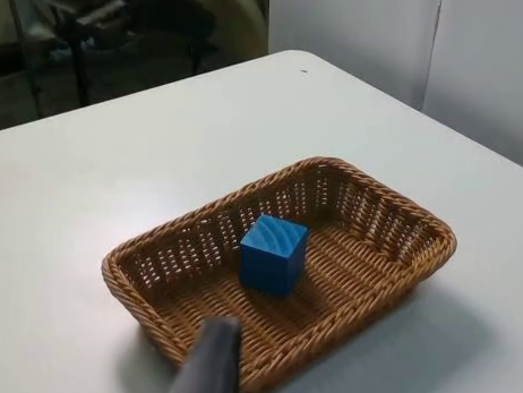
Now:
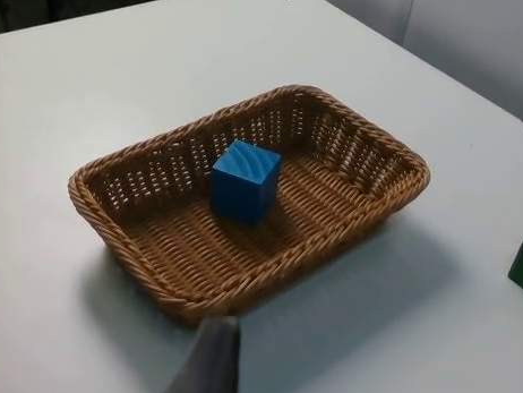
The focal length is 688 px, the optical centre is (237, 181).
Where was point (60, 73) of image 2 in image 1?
[91, 155]
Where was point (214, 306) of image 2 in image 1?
[247, 384]
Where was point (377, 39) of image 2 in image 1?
[396, 105]
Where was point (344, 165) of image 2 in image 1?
[370, 234]
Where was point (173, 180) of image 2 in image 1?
[203, 256]
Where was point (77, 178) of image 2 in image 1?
[110, 260]
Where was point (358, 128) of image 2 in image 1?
[381, 197]
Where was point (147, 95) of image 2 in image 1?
[175, 173]
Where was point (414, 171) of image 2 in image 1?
[440, 238]
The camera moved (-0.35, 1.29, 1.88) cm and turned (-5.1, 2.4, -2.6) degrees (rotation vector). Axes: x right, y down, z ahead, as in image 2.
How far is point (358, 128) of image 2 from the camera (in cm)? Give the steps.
In image 1: (381, 197)
Lens distortion: small
Without the rotation = (381, 197) rotated by (5.1, -2.4, 2.6) degrees = (352, 142)
Shift in y = 142 − 128 = 14 px
Pixels from centre = 142 − 181 = -39 px
Depth = (focal length × move down − pixels from centre × move ahead) ÷ shift = (688 × 1.29 − (-39) × 1.88) ÷ 14 = (887.52 − (-73.32)) ÷ 14 = 960.84 ÷ 14 = 68.6 cm
